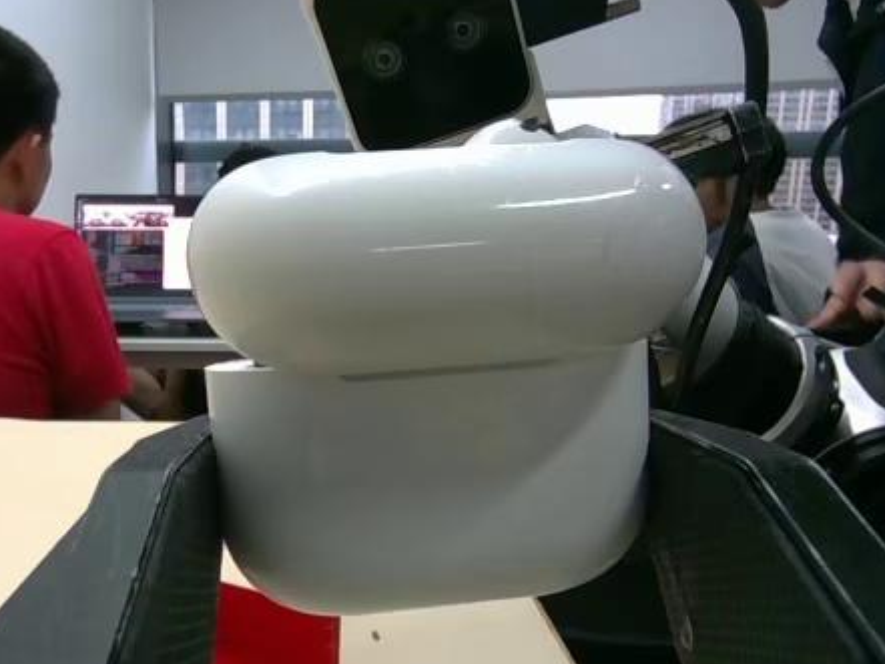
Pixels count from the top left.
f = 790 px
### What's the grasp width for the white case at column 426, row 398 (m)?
0.049

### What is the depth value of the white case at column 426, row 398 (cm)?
8.5

